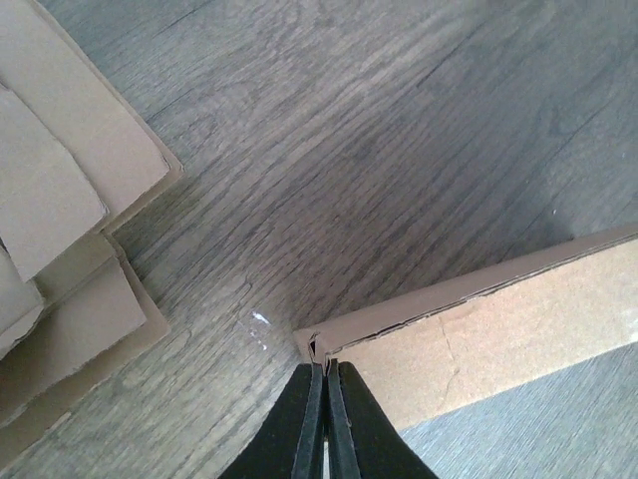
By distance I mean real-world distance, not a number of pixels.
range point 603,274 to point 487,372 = 54 mm
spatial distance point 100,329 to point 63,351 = 20 mm
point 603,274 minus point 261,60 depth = -128 mm
